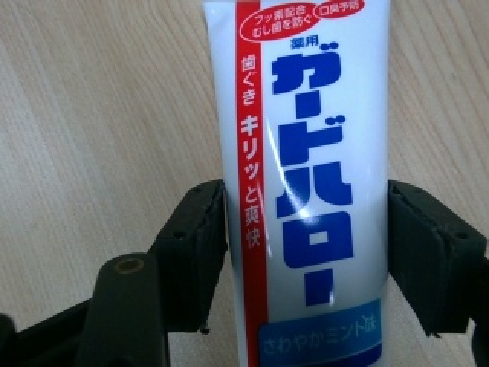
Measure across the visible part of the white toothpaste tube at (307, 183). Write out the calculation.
Physical size: about 4.0 cm
Edge pixels: (225, 183), (387, 183)
Size in the image = 387 - 225 = 162 px
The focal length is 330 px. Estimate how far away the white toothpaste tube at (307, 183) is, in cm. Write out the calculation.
Distance from the camera = focal length * physical size / size in the image = 330 * 4.0 / 162 = 8.1 cm
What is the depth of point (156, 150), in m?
0.115
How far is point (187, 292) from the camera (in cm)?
6.7
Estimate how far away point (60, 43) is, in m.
0.117
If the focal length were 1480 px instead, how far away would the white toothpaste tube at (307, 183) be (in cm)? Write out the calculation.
Distance from the camera = focal length * physical size / size in the image = 1480 * 4.0 / 162 = 36.5 cm
